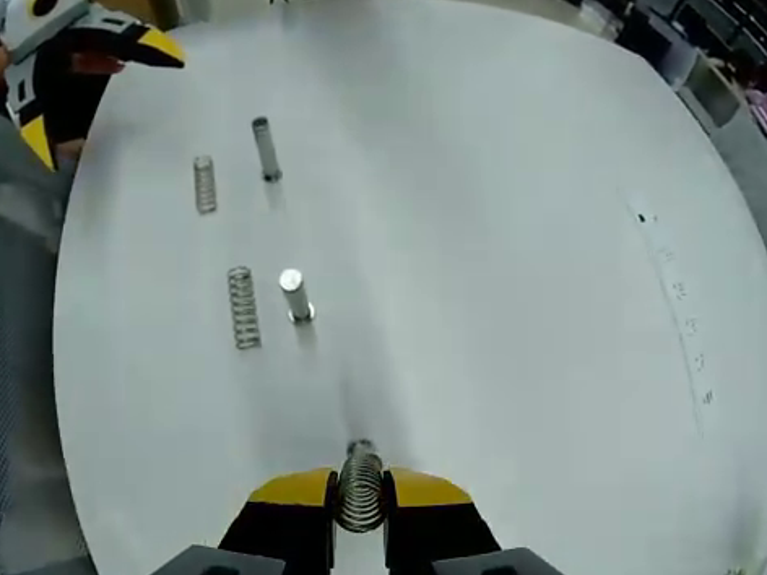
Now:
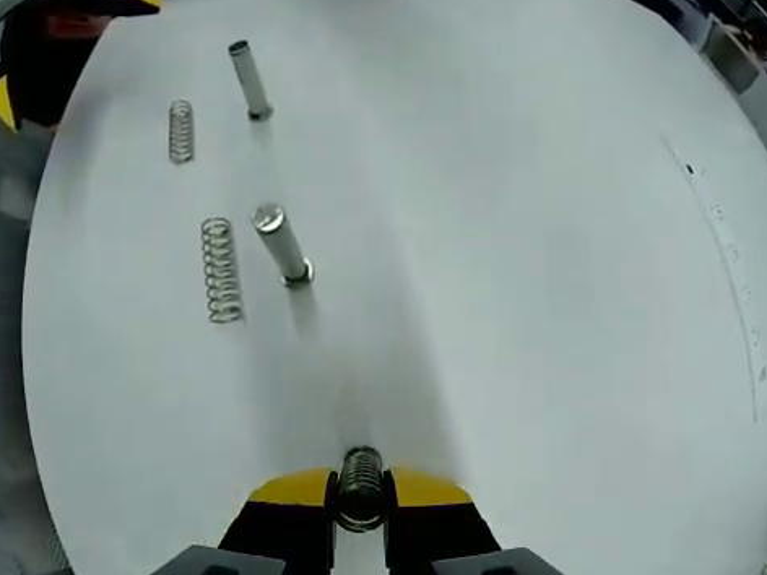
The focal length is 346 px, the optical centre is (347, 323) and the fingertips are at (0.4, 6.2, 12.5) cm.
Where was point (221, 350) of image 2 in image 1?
[238, 373]
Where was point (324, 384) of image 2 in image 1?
[321, 399]
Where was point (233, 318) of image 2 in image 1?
[252, 346]
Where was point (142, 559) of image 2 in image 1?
[153, 547]
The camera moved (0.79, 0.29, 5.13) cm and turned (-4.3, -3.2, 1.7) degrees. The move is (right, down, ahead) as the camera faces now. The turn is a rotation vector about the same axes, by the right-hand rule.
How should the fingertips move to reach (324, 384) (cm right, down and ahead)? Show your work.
In image 1: (321, 399)
Lens distortion: too large to triangulate
Depth ≈ 15.3 cm
Right of the camera = (x - centre x) × depth / focal length = (324 - 347) × 15.3 / 346 = -1.0 cm
Down from the camera = (y - centre y) × depth / focal length = (384 - 323) × 15.3 / 346 = 2.7 cm
Offset = (right, down, depth) - fingertips = (-1.0, 2.7, 15.3) - (0.4, 6.2, 12.5) = (-1.4, -3.5, 2.8) cm
Is that point where the fingertips would close? no
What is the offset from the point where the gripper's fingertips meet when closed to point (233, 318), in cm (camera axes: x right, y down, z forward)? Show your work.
In image 1: (252, 346)
Lens distortion: small
Corrected for the turn = (252, 346) rotated by (4.3, 3.2, -1.7) degrees = (273, 322)
Shift in x = 273 - 233 = 40 px
Pixels from centre = 273 - 347 = -74 px
Depth = (focal length × move right - pixels from centre × move ahead) / shift = (346 × 0.79 - (-74) × 5.13) / 40 = (273.34 - (-379.62)) / 40 = 652.96 / 40 = 16.3 cm
Right of the camera ≈ -5.6 cm
Down from the camera ≈ -0.2 cm
Offset = (right, down, depth) - fingertips = (-5.6, -0.2, 16.3) - (0.4, 6.2, 12.5) = (-6.0, -6.4, 3.8) cm
Is that point where the fingertips would close? no
